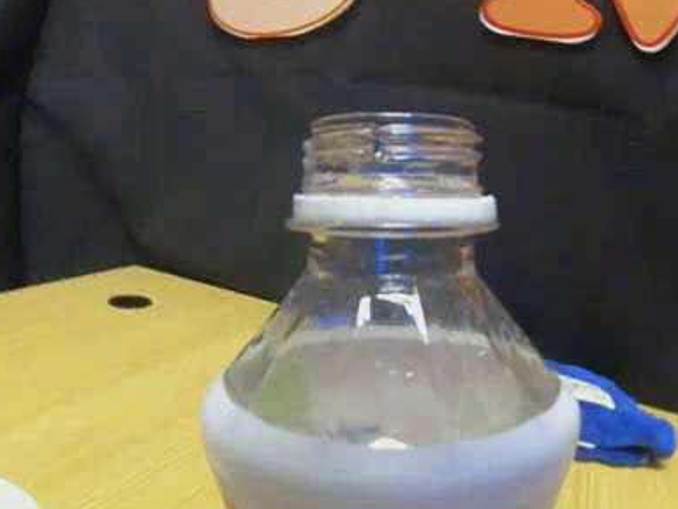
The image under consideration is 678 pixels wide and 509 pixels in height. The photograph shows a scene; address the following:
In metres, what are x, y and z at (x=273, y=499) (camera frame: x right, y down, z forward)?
(-0.009, 0.034, 0.063)

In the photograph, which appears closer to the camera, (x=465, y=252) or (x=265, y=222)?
(x=465, y=252)

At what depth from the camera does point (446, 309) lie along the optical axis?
7.3 cm

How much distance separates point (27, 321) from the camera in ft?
1.597

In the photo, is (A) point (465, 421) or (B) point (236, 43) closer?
(A) point (465, 421)

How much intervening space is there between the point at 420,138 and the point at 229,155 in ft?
1.820

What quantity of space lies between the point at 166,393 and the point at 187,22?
515 millimetres

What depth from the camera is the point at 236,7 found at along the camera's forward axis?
23.12 inches

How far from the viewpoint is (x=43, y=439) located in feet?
0.929

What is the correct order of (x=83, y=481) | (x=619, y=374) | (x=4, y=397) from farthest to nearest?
(x=619, y=374)
(x=4, y=397)
(x=83, y=481)

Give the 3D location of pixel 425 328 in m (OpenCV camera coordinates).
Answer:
(0.011, 0.011, 0.071)

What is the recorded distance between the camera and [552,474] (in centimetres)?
6.4

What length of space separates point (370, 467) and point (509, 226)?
0.420 metres

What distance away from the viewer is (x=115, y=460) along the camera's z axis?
0.895 feet

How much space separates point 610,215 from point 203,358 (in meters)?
0.347

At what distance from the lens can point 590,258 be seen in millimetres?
419

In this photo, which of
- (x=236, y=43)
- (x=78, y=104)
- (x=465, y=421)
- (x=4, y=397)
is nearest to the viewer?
(x=465, y=421)

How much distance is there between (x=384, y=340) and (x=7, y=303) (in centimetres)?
59.1

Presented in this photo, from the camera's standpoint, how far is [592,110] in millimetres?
400

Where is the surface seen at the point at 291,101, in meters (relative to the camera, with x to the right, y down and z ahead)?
(-0.049, -0.178, 0.555)

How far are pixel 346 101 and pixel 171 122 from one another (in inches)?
9.30

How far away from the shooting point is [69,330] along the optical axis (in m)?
0.472

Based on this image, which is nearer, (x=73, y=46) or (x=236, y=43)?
(x=236, y=43)
